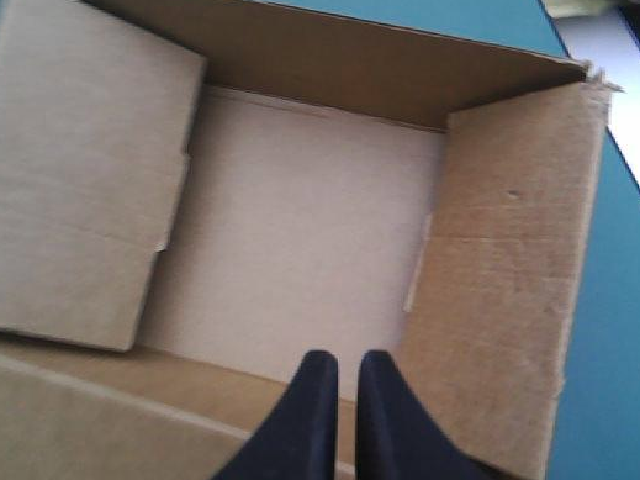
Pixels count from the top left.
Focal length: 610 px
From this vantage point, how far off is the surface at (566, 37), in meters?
0.387 m.
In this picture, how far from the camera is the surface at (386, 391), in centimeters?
10.0 cm.
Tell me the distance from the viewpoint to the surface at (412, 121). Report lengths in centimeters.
37.1 cm.
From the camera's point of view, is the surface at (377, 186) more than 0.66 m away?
No.
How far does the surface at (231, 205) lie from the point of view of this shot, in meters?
0.391 m.
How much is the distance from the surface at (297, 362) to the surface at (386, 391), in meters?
0.275 m.
